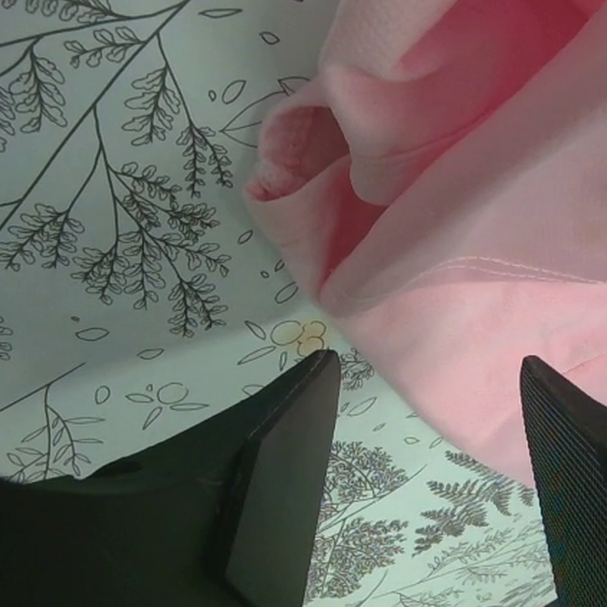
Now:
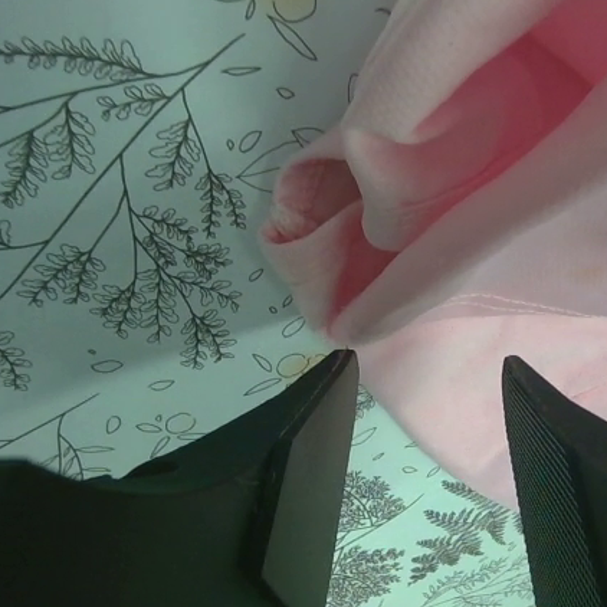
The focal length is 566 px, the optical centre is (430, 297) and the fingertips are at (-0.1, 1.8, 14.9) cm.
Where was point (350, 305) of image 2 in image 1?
[339, 267]
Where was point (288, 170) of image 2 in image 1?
[272, 121]
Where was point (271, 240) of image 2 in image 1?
[256, 198]
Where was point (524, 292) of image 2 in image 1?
[524, 255]
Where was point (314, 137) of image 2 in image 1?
[300, 85]
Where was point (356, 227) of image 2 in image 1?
[344, 182]
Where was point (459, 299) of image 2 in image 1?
[456, 262]
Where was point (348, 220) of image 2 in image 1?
[337, 175]
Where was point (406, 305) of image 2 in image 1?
[402, 265]
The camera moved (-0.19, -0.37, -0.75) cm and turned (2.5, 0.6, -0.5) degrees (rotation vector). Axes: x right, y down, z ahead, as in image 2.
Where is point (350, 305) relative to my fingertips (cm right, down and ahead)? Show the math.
In image 1: (339, 267)
Lens distortion: small, but the point shifts too little to triangulate reliably
Depth: about 15.0 cm
Right of the camera = (x - centre x) * depth / focal length = (350 - 430) * 15.0 / 566 = -2.1 cm
Down from the camera = (y - centre y) * depth / focal length = (305 - 297) * 15.0 / 566 = 0.2 cm
From the fingertips = (right, down, depth) - fingertips = (-2.1, 0.2, 15.0) - (-0.1, 1.8, 14.9) = (-2.0, -1.6, 0.1) cm
Between the fingers? maybe
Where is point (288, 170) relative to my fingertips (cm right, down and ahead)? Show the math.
In image 1: (272, 121)
Lens distortion: small
With the camera's turn undone = (272, 121) rotated by (-2.5, -0.6, 0.5) degrees = (269, 146)
Parallax in y = 146 - 170 = -24 px
Pixels from centre = 146 - 297 = -151 px
Depth = (focal length * move down - pixels from centre * move ahead) / parallax = (566 * (-0.37) - (-151) * (-0.75)) / (-24) = (-209.42 - 113.25) / (-24) = -322.67 / (-24) = 13.4 cm
Right of the camera = (x - centre x) * depth / focal length = (288 - 430) * 13.4 / 566 = -3.4 cm
Down from the camera = (y - centre y) * depth / focal length = (170 - 297) * 13.4 / 566 = -3.0 cm
From the fingertips = (right, down, depth) - fingertips = (-3.4, -3.0, 13.4) - (-0.1, 1.8, 14.9) = (-3.3, -4.8, -1.5) cm
Between the fingers? no
